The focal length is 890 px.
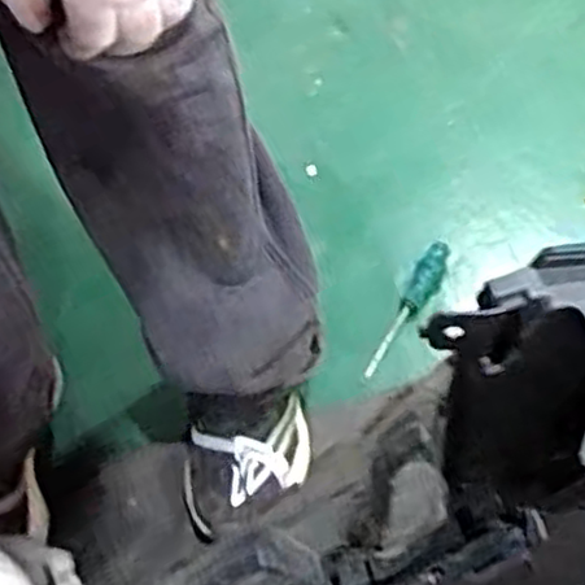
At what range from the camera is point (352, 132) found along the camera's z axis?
1.11m

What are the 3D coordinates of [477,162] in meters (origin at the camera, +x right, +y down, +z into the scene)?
(0.229, -0.159, 1.069)

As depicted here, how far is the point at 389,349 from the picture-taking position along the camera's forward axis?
921 mm

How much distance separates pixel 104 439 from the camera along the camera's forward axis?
2.905 feet

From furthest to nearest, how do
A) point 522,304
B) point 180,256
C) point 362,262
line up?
point 362,262 → point 180,256 → point 522,304

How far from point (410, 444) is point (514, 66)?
0.79 m

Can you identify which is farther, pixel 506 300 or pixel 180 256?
pixel 180 256

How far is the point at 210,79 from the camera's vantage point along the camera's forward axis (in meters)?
0.66

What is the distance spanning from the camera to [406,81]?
116.0 cm

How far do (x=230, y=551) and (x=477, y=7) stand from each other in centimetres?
90.4

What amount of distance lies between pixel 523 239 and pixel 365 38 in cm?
39.1

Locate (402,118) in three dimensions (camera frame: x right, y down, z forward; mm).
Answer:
(142, -221, 1122)

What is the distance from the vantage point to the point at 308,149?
3.564ft

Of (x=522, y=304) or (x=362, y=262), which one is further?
(x=362, y=262)

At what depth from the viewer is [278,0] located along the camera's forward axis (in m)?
1.27

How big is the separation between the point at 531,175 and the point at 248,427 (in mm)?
483

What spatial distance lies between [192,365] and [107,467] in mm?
168

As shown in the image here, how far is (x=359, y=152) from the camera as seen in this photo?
108.7cm

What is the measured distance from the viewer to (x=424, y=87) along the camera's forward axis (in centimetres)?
115.2

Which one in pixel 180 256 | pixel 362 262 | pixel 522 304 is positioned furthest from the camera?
pixel 362 262

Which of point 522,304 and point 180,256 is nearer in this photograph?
point 522,304

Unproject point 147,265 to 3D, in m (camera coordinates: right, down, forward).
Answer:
(-0.118, -0.022, 0.761)

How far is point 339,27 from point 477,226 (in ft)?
1.26
